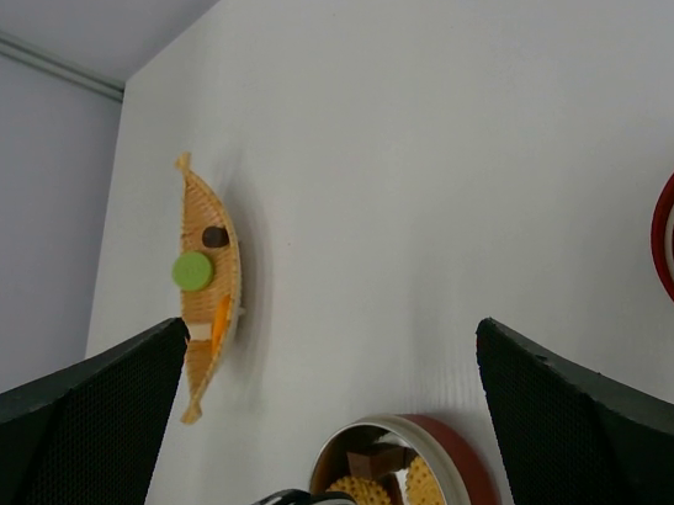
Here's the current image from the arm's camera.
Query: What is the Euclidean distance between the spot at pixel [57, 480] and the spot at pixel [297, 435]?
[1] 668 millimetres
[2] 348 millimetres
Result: [2]
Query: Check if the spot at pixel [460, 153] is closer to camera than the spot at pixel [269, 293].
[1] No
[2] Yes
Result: [2]
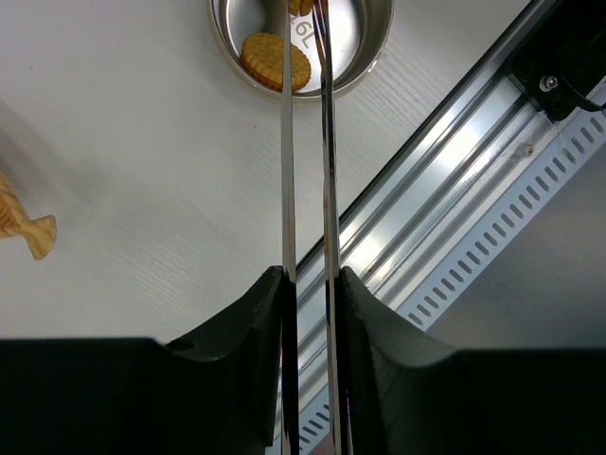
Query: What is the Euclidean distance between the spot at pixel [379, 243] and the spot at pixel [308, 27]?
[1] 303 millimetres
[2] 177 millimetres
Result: [2]
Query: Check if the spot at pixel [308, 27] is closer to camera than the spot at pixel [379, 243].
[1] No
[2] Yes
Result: [2]
